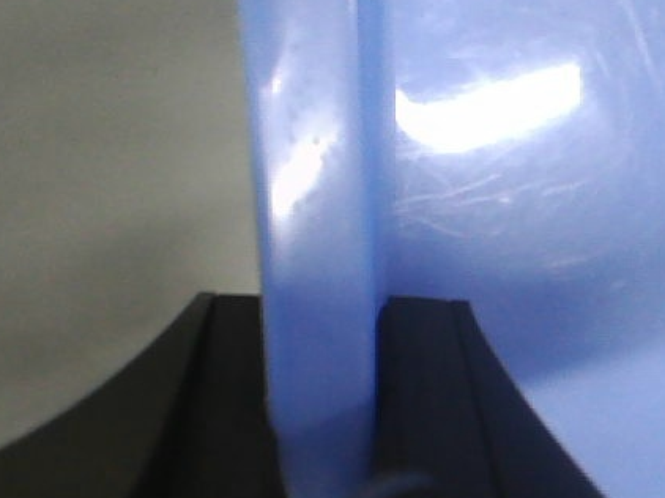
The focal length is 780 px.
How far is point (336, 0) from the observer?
0.080 metres

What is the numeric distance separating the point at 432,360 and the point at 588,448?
2.71 inches

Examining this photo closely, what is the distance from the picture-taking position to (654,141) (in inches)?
5.25

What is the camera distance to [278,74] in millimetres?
82

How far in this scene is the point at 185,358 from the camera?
0.094 metres

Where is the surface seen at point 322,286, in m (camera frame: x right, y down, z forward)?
(-0.001, 0.004, 0.088)

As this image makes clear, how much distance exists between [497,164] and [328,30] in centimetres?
5.8

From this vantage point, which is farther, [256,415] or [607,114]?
[607,114]

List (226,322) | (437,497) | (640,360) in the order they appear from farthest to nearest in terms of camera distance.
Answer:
(640,360) > (226,322) > (437,497)

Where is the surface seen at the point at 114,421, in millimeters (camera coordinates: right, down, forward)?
(-22, 17, 79)

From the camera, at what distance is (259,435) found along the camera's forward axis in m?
0.086

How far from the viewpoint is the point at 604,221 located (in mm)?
136

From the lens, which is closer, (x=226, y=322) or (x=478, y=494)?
(x=478, y=494)

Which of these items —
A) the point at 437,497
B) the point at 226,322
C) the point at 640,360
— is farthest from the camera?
the point at 640,360

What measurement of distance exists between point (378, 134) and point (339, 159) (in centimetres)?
4.3

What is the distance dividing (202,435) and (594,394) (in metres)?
0.087

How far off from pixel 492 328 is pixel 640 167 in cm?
3.8

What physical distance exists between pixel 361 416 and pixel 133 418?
0.085ft

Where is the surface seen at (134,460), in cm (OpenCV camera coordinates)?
(-1.8, 1.9, 7.2)

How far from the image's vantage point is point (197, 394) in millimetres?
90

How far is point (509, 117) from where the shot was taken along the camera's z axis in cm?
13.0

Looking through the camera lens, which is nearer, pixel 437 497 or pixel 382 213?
pixel 437 497

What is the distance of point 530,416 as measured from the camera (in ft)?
0.284
